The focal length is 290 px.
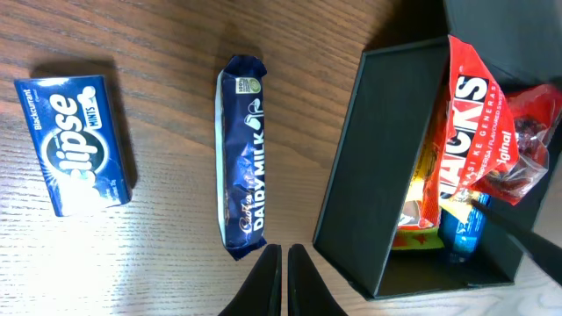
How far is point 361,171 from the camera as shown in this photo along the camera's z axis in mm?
227

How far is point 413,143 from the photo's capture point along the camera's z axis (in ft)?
0.612

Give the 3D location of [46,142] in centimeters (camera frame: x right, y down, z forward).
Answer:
(-12.6, -0.8, 15.0)

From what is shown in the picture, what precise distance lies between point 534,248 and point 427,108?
4.35 inches

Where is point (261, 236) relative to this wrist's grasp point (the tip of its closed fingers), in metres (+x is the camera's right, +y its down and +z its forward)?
(-0.016, 0.026, 0.124)

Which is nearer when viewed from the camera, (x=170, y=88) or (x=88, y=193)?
(x=88, y=193)

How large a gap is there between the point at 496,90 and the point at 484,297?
0.397 metres

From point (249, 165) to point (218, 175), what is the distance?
1.17 inches

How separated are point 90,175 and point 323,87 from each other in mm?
175

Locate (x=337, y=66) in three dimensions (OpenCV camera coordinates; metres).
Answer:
(0.045, -0.077, 0.237)

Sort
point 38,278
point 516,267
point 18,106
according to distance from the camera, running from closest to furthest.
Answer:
1. point 18,106
2. point 38,278
3. point 516,267

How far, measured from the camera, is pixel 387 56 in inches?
8.68

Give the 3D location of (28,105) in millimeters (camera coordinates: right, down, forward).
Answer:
(-130, -27, 143)

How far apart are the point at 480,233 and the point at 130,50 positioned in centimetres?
35.8

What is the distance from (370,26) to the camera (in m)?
0.241

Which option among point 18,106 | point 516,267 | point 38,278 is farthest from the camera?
point 516,267

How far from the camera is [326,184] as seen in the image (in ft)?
0.850

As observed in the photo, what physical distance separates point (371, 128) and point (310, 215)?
95 mm

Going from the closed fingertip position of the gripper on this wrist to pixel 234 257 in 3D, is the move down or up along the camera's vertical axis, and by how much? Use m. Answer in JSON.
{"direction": "down", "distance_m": 0.039}

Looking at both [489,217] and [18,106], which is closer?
[18,106]

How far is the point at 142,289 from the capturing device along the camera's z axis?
21.2cm

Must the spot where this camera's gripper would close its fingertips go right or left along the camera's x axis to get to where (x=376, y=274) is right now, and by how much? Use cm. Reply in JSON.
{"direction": "right", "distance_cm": 6.5}

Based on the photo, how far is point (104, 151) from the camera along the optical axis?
0.162 meters

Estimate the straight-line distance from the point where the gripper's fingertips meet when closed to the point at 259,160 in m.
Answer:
0.109

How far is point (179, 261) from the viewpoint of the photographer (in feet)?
0.719

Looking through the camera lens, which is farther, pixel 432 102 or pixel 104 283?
pixel 104 283

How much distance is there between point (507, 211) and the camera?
264 mm
